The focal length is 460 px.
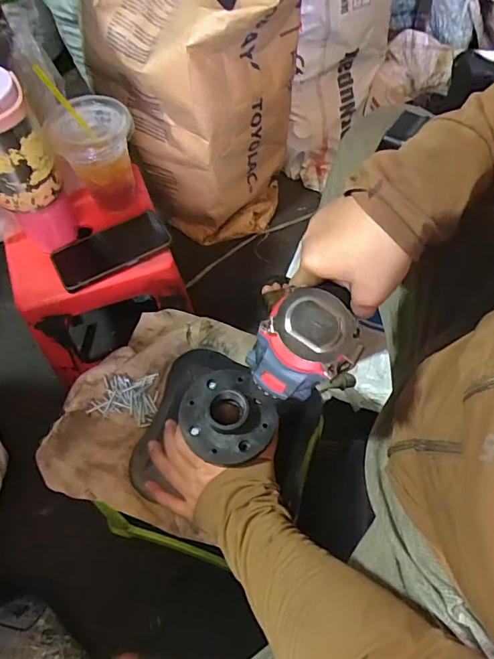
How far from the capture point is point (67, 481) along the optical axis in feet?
1.598

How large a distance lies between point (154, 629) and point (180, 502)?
1.035 feet

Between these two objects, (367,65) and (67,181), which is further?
(367,65)

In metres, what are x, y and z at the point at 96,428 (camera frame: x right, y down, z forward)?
(-0.169, 0.112, 0.522)

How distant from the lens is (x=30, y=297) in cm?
64.3

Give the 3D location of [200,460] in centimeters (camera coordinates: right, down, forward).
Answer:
(-4.6, 13.0, 46.1)

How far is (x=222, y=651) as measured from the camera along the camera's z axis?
0.639 meters

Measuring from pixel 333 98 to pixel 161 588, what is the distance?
0.958 metres

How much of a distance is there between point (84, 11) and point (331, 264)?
667 mm

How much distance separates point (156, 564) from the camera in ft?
2.391

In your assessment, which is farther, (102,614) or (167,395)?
(102,614)

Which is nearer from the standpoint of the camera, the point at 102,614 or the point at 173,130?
the point at 102,614

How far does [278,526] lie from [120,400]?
0.247 m

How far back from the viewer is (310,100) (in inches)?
36.20

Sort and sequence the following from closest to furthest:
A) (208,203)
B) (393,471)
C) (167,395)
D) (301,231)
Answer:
(393,471) < (167,395) < (208,203) < (301,231)

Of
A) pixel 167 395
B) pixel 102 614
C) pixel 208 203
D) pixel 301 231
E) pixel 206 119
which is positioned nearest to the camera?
pixel 167 395

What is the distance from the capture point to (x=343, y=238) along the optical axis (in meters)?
0.311

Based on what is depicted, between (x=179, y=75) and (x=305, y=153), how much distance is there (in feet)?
1.399

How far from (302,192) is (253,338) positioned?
1.948 feet

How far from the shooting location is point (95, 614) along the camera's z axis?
2.141 feet

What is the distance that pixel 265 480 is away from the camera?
44.6cm

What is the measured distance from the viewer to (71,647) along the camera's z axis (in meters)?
0.603

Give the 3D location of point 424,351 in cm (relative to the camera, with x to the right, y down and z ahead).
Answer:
(16.9, 2.1, 44.0)
